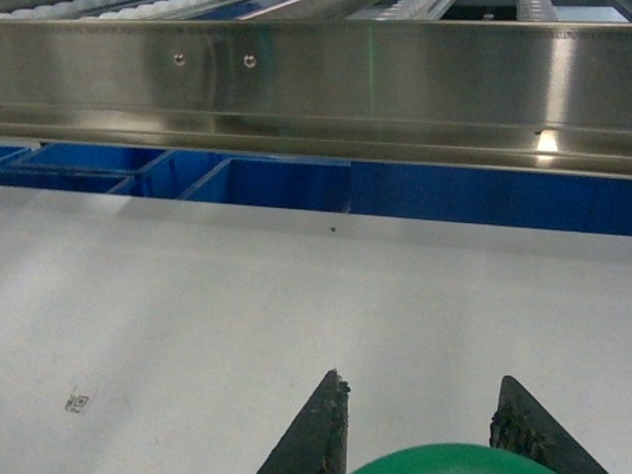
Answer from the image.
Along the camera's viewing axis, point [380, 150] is 42.2 cm out.
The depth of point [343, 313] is 41.0 cm.
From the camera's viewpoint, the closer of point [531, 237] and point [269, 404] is point [269, 404].
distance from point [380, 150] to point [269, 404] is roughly 20.1 cm
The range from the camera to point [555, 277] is 41.5 cm.
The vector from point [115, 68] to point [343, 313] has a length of 26.0 cm.
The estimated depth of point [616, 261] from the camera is 42.4 cm.
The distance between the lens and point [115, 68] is 45.3 cm.
